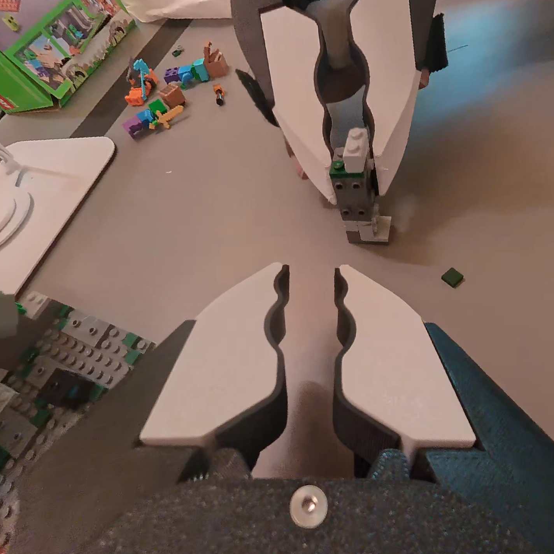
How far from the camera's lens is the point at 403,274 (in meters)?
0.169

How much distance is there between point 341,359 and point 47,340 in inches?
8.56

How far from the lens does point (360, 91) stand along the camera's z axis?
26.5 centimetres

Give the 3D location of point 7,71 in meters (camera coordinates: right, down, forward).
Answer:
(-0.276, -0.213, 0.377)

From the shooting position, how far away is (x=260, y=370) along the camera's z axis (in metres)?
0.077

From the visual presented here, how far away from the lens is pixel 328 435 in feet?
0.463

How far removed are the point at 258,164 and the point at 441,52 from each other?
139mm

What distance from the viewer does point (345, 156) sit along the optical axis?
0.133 meters

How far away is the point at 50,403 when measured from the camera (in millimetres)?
176

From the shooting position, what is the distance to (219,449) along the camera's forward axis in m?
0.062

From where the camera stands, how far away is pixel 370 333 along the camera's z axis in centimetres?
8.7

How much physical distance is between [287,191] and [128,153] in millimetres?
175

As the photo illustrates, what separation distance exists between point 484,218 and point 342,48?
12.5 centimetres

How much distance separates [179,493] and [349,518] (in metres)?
0.027

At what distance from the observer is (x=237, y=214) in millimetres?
234

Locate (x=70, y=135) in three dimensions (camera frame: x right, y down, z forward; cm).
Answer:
(-21.3, -14.8, 36.9)

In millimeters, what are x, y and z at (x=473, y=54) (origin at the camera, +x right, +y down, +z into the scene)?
(160, -179, 243)

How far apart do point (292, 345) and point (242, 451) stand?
0.336 ft
